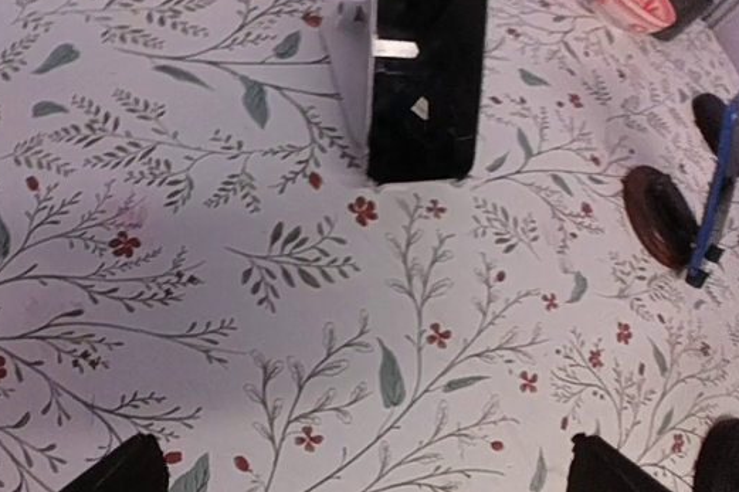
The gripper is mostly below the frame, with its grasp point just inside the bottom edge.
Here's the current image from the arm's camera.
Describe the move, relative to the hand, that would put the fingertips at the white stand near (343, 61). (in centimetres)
Left 1.4 cm, up 5.2 cm, forward 26.4 cm
